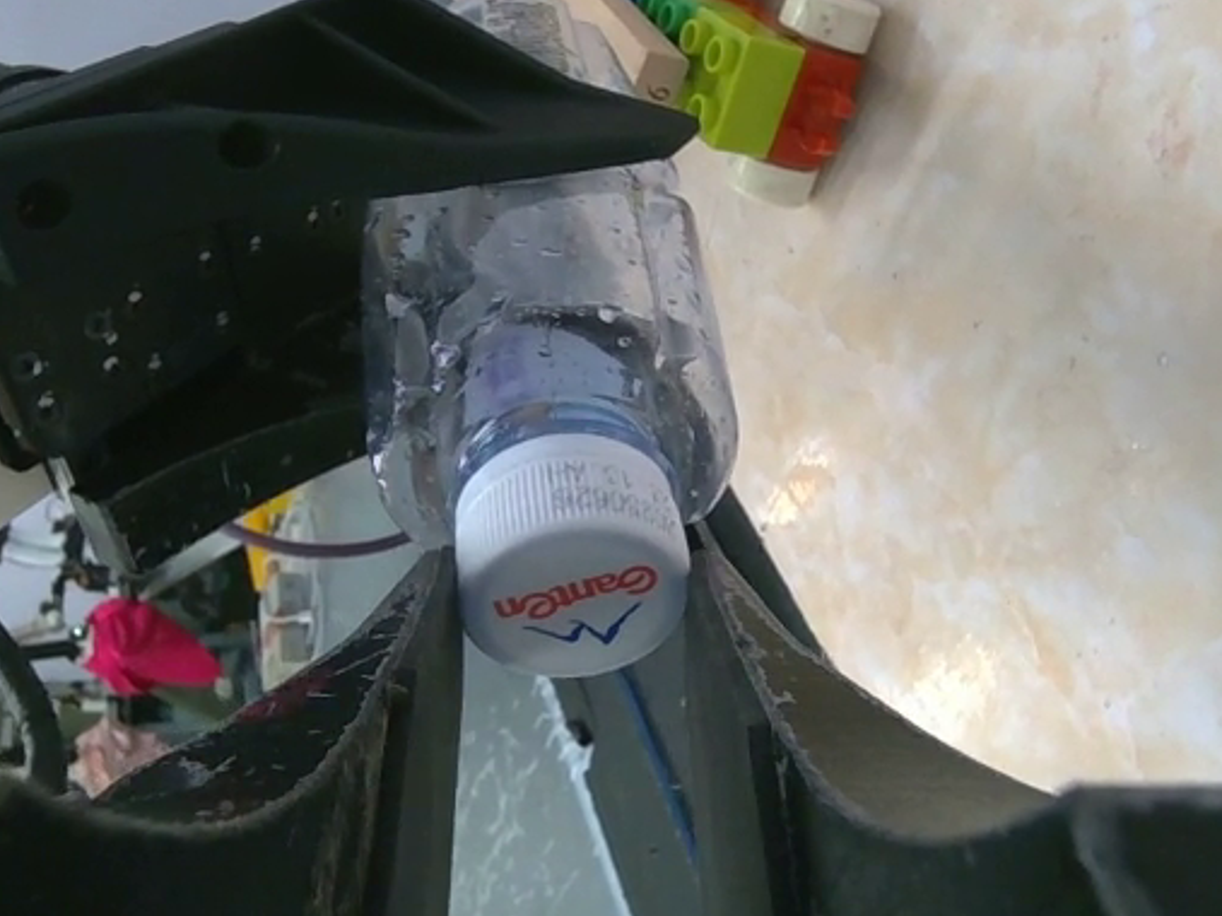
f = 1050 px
Would you mind estimating how wide the bottle at x=548, y=384 is?
(A) 0.055 metres (B) 0.012 metres (C) 0.006 metres (D) 0.026 metres
-> A
need width of the white cap at x=570, y=543
(A) 0.019 metres (B) 0.030 metres
-> B
